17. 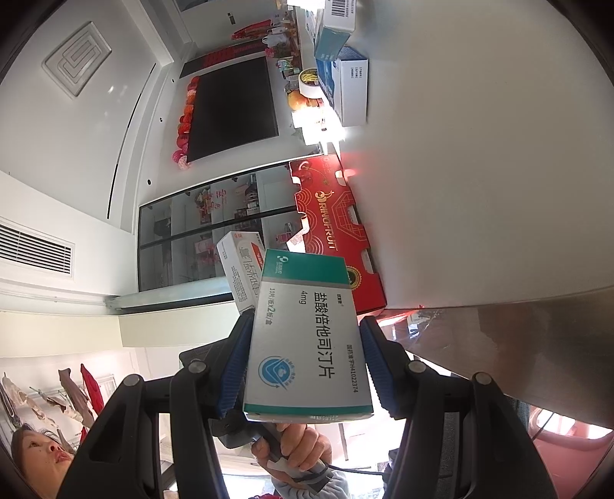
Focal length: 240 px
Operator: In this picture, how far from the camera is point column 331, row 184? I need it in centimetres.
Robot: 35.3
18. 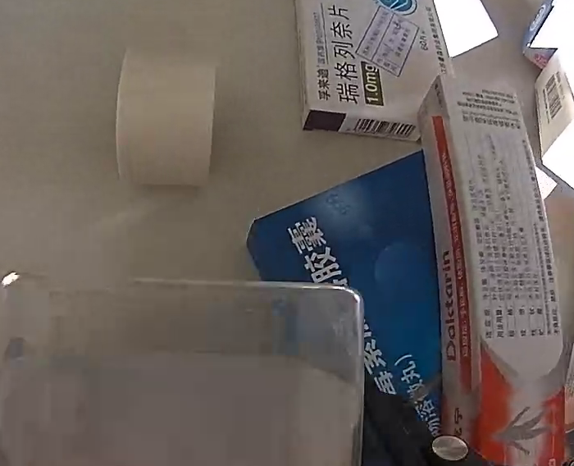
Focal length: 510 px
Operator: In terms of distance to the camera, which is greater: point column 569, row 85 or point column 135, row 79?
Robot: point column 569, row 85
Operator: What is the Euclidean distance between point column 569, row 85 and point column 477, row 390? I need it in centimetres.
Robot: 14.5
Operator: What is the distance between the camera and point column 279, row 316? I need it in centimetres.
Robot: 9.5
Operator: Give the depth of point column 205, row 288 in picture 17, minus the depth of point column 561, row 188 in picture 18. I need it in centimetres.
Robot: 120.2
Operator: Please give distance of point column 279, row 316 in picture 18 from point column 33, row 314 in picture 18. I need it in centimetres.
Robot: 4.6
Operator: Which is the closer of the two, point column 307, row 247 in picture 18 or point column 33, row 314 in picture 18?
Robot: point column 33, row 314 in picture 18
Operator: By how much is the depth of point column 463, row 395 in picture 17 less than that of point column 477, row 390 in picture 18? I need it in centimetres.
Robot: 6.8
